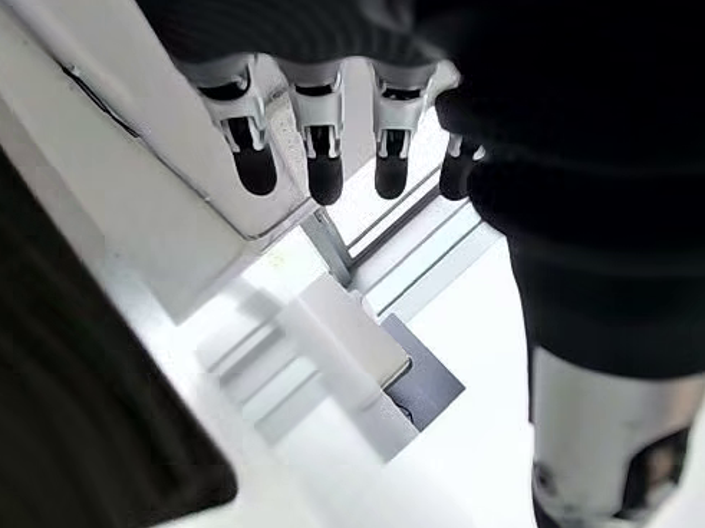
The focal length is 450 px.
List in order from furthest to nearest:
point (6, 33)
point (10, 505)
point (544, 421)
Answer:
point (6, 33)
point (544, 421)
point (10, 505)

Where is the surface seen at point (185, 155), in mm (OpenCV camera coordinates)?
(-231, -151, 660)

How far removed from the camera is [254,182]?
0.613 ft

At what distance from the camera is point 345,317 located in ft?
3.340

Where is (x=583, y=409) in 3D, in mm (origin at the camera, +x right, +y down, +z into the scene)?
(35, 22, 65)

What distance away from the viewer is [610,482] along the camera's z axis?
0.217 feet

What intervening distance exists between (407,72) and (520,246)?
82 mm

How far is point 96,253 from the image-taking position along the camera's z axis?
12.0 centimetres

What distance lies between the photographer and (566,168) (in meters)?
0.053

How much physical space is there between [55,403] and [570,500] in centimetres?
7.9

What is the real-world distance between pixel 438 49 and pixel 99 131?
576mm

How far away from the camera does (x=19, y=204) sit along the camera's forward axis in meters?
0.105

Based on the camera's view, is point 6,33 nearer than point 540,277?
No

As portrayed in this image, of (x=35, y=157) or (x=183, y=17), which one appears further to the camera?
(x=35, y=157)

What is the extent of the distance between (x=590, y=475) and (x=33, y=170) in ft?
0.562

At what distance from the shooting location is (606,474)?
6.6 cm

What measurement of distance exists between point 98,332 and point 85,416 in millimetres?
28

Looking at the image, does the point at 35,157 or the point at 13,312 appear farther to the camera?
the point at 35,157

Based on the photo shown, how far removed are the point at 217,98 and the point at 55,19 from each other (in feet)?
1.425

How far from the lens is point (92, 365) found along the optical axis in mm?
79

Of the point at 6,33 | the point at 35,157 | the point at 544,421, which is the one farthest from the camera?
the point at 6,33

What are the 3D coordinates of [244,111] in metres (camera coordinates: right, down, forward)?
(-0.034, -0.049, 0.150)

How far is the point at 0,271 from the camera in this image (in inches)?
3.28
